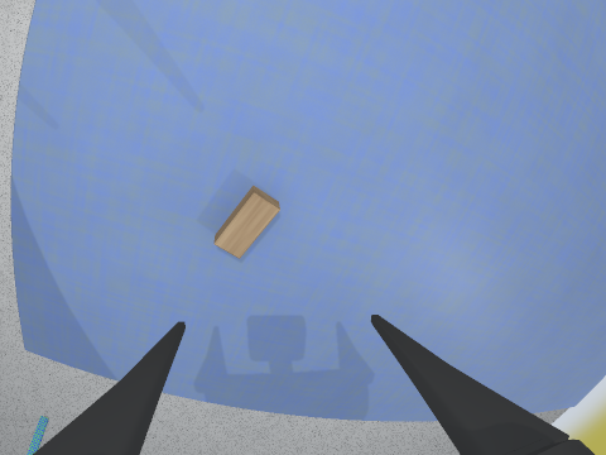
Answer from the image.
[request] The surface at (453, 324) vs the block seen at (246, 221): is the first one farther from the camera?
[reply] Yes
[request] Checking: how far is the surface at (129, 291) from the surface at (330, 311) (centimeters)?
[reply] Estimated: 15 cm.
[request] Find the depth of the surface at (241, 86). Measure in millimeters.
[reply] Its depth is about 174 mm.
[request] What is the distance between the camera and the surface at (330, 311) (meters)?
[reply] Close to 0.26 m.
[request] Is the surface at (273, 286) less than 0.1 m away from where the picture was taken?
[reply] No
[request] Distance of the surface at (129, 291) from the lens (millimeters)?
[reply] Around 227 mm.
